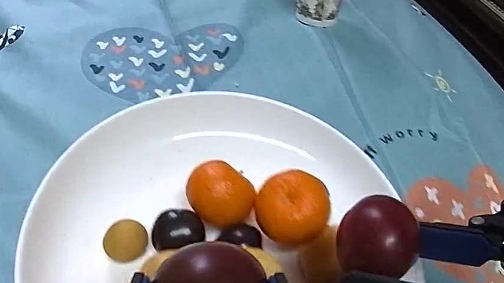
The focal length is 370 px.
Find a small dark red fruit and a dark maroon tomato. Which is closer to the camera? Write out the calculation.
Small dark red fruit: at (377, 236), depth ≈ 13.5 cm
Dark maroon tomato: at (178, 228), depth ≈ 21.2 cm
Comparison: 13.5 < 21.2
Closer to the camera: small dark red fruit
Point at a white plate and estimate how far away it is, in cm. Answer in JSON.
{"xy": [129, 169], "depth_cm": 25.0}
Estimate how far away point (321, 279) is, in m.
0.206
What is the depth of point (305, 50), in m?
0.368
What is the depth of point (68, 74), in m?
0.316
